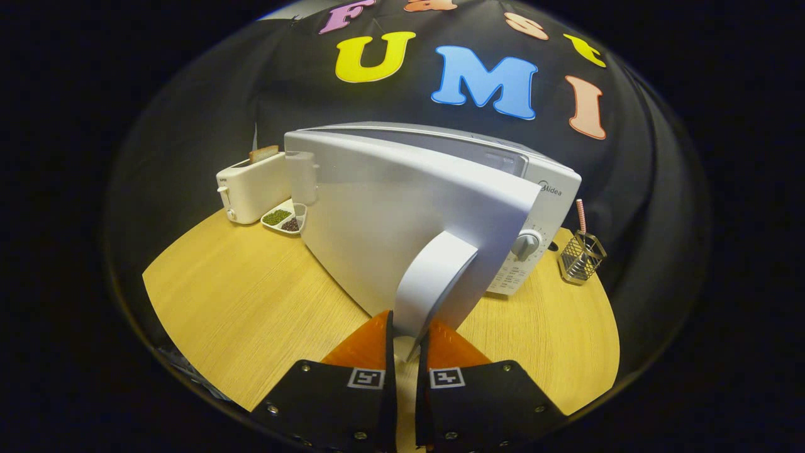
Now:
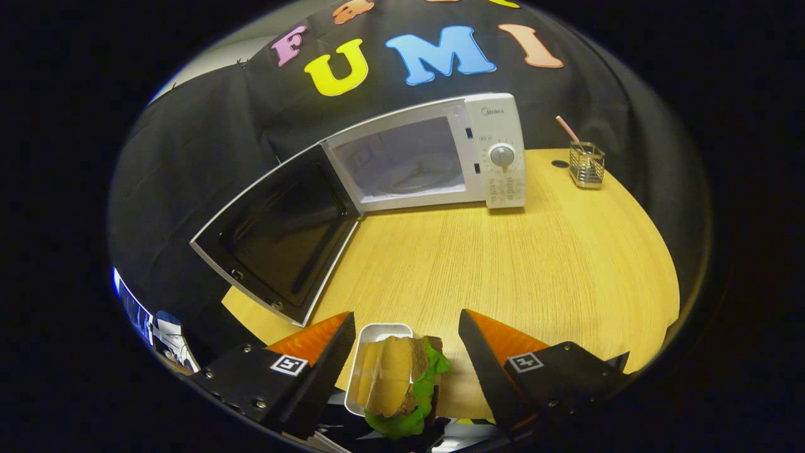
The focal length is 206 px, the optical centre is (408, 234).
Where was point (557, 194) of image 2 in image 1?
[541, 281]
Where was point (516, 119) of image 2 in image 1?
[567, 206]
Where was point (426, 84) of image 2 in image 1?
[450, 106]
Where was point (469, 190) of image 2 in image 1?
hidden
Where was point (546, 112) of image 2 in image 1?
hidden
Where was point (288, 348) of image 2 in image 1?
on the gripper
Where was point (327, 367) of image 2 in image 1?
on the gripper
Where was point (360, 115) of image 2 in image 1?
[362, 113]
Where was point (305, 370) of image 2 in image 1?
on the gripper
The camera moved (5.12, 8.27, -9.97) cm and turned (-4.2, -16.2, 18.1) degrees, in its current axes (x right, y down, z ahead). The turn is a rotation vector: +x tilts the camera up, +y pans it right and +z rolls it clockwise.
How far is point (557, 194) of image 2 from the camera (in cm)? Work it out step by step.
Same point in image 1: (541, 281)
Lens distortion: too large to triangulate
Estimated depth: about 36.6 cm
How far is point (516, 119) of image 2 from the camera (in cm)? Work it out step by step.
Same point in image 1: (567, 206)
Lens distortion: too large to triangulate
Estimated depth: about 22.7 cm
